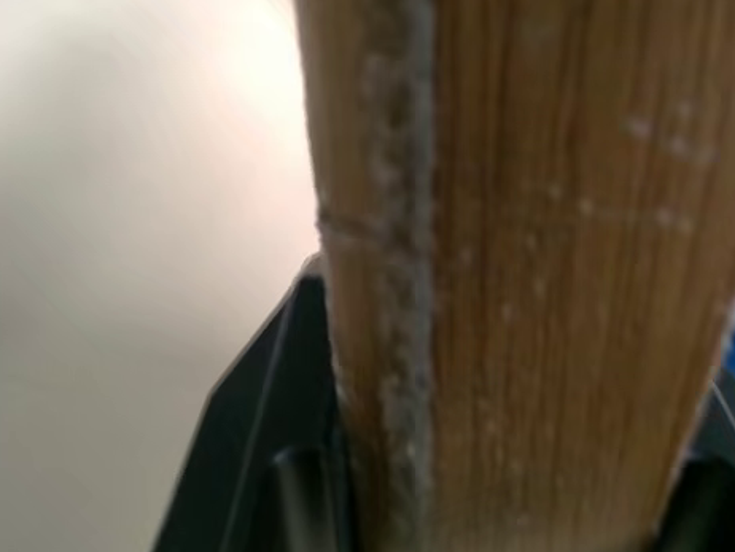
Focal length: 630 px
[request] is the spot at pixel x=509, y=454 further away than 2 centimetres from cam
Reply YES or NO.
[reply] YES.
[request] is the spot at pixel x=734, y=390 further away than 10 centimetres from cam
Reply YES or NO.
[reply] NO.
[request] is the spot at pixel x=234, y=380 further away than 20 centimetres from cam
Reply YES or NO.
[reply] NO.
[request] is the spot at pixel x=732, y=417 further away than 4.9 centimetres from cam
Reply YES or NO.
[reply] YES.
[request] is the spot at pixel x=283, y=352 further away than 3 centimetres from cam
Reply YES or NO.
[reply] YES.
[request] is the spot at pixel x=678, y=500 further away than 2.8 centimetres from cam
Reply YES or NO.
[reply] YES.
